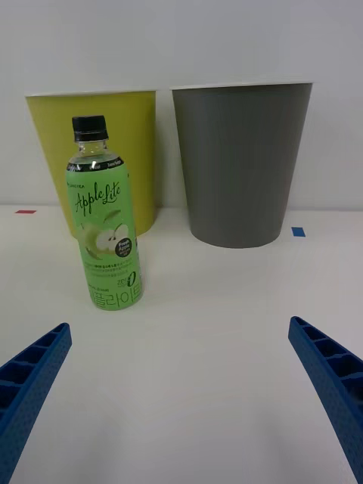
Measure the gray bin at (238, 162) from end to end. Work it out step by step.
True span ~ 22.8 cm
Edge pixels: (242, 85), (249, 246)
Span in the image = sqrt((249 - 242)**2 + (246 - 85)**2) = 161 px
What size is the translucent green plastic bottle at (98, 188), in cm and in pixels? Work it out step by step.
True span ~ 20.5 cm
Edge pixels: (90, 116), (113, 309)
Span in the image = sqrt((113 - 90)**2 + (309 - 116)**2) = 194 px
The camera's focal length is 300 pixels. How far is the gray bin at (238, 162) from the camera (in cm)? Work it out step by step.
Distance from the camera = focal length * true span / span in the image = 300 * 22.8 / 161 = 42.5 cm
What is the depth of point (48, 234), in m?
0.542
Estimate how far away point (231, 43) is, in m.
0.476
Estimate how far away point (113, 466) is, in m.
0.200
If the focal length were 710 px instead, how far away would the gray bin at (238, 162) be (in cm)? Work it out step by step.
Distance from the camera = focal length * true span / span in the image = 710 * 22.8 / 161 = 100.5 cm
